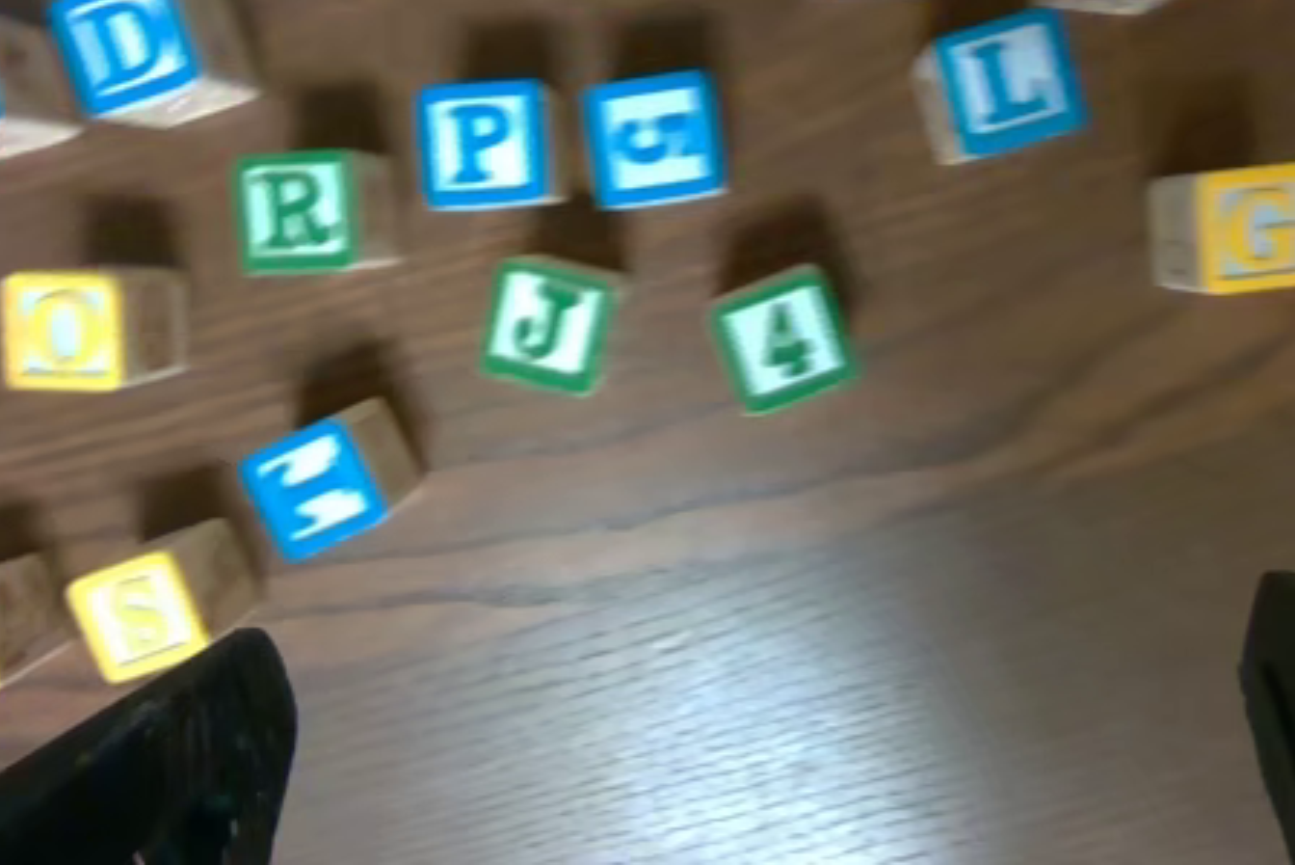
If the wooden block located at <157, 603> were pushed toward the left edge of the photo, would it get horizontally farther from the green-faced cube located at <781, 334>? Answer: yes
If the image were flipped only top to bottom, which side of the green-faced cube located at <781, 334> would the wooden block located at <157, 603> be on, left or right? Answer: left
